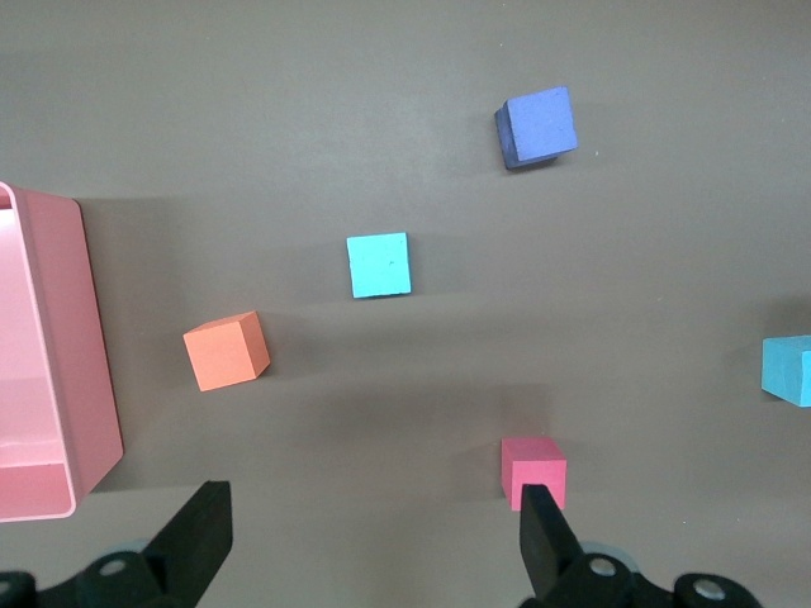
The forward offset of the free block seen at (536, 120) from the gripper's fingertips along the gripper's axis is thirty-two centimetres.
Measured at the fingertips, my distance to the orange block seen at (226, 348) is thirty-seven centimetres.
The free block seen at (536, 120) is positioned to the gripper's right.
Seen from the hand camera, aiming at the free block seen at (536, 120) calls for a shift up.
